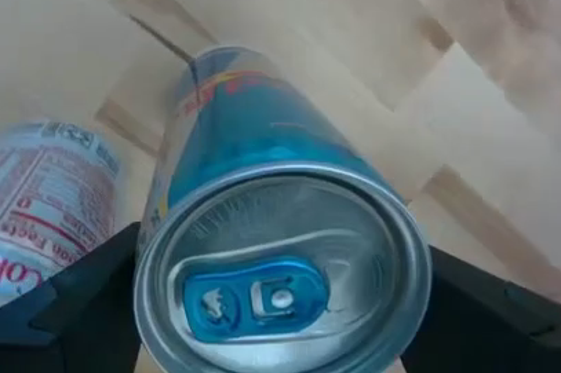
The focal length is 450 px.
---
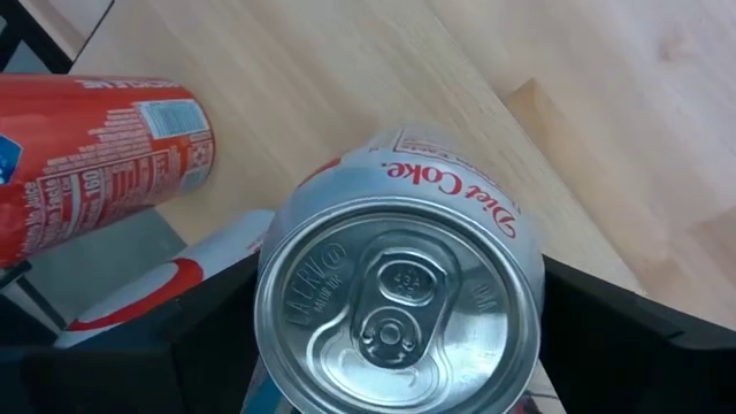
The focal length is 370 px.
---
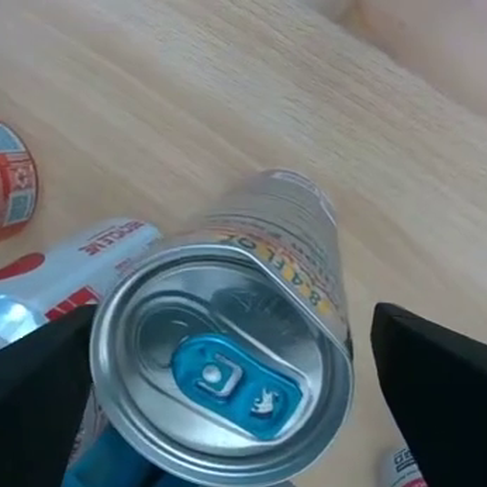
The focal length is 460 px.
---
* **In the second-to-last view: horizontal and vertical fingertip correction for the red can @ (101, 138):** left by 10.9 cm, up by 3.1 cm
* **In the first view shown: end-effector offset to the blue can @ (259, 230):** left by 0.4 cm, up by 1.9 cm, back by 3.0 cm
